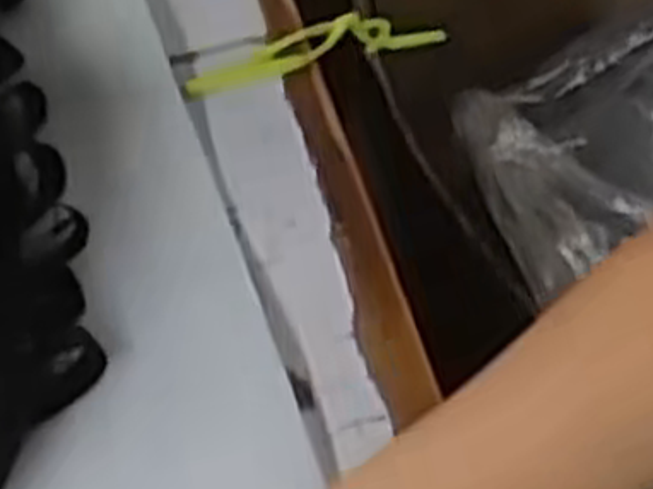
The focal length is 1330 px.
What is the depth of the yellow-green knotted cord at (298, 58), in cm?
67.4
